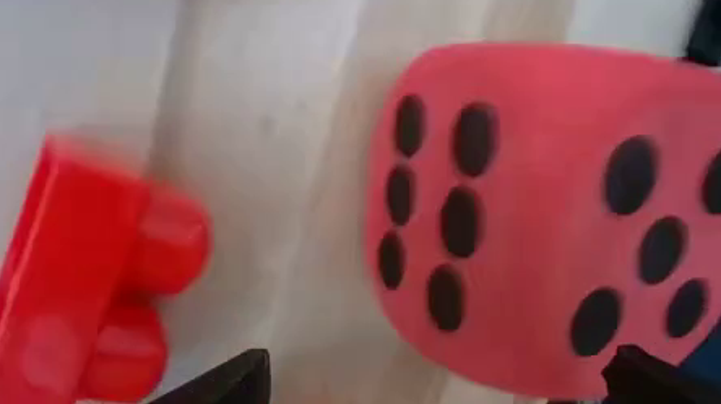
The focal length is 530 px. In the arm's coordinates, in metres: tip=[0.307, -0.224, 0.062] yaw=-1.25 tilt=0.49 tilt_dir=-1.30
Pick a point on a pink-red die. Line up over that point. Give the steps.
Pink-red die: at (562, 223)
Spot straight below the gripper: (314, 263)
Offset right in the image ≈ 0.024 m
Offset up in the image ≈ 0.029 m
Image right, in the arm's axes = (cos(yaw), sin(yaw)) = (cos(-1.25), sin(-1.25)) = (0.315, -0.949)
Image up, in the arm's axes = (-sin(yaw), cos(yaw)) = (0.949, 0.315)
Move = offset right * image right + offset up * image up = 0.024 * (0.315, -0.949) + 0.029 * (0.949, 0.315) = (0.035, -0.014) m
Target = tip + move = (0.307, -0.224) + (0.035, -0.014) = (0.342, -0.238) m
Distance to move = sqrt(0.035^2 + (-0.014)^2) = 0.038 m
Already lined up (within 0.02 m)? 0.038 >= 0.02, so no
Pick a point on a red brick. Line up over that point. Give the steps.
Red brick: at (77, 287)
Spot straight below the gripper: (314, 263)
Offset right in the image ≈ -0.064 m
Offset up in the image ≈ 0.015 m (measured in the arm's xy plane; from this camera angle, the point appears below the landing spot)
Image right, in the arm's axes = (cos(yaw), sin(yaw)) = (cos(-1.25), sin(-1.25)) = (0.315, -0.949)
Image up, in the arm's axes = (-sin(yaw), cos(yaw)) = (0.949, 0.315)
Move = offset right * image right + offset up * image up = -0.064 * (0.315, -0.949) + 0.015 * (0.949, 0.315) = (-0.006, 0.065) m
Target = tip + move = (0.307, -0.224) + (-0.006, 0.065) = (0.301, -0.159) m
Distance to move = sqrt((-0.006)^2 + 0.065^2) = 0.065 m
Already lined up (within 0.02 m)? 0.065 >= 0.02, so no
